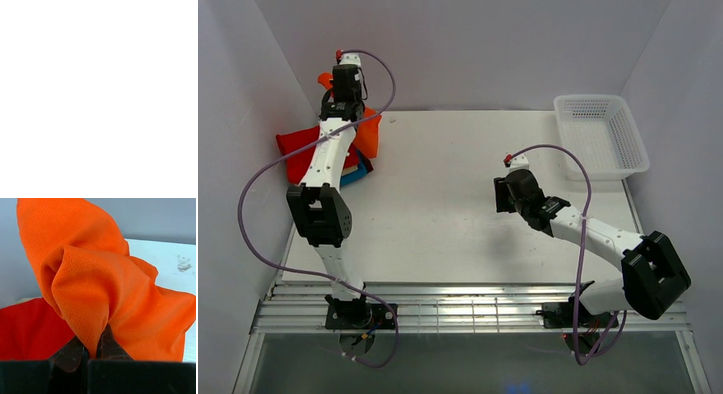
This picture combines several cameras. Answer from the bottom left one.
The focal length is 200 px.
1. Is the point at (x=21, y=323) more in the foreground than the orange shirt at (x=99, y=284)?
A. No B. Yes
A. No
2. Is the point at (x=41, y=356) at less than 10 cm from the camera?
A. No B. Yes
A. No
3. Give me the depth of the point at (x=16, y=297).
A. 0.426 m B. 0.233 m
A. 0.426 m
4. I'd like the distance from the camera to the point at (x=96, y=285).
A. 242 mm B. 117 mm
B. 117 mm
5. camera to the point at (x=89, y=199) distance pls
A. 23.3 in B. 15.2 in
B. 15.2 in
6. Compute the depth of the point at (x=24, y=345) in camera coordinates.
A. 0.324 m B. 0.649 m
A. 0.324 m
